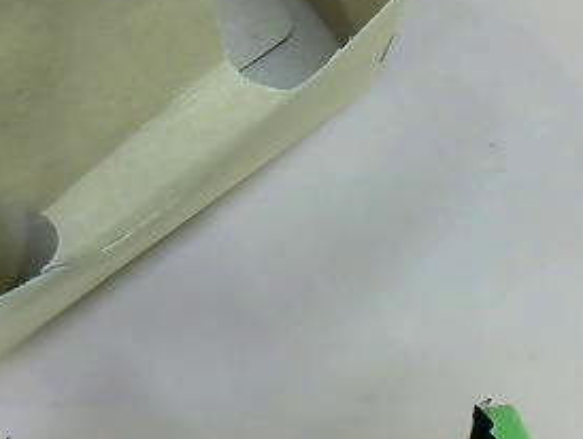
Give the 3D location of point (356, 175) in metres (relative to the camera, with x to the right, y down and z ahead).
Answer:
(0.021, -0.014, 0.242)

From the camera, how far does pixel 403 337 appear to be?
0.777 ft

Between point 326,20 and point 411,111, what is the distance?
0.131 ft

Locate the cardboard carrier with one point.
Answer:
[160,186]

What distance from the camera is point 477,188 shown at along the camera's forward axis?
24.1cm

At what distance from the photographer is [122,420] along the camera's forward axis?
0.773ft

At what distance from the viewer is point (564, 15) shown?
0.808ft

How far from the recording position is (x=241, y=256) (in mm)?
240

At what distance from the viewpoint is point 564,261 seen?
238 millimetres

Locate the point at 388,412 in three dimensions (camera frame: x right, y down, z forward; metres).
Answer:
(0.031, 0.060, 0.235)

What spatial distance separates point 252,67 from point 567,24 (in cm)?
10.8

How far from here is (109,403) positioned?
236mm

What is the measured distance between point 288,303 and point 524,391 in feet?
0.265

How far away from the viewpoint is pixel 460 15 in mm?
247

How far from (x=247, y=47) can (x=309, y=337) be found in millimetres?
94
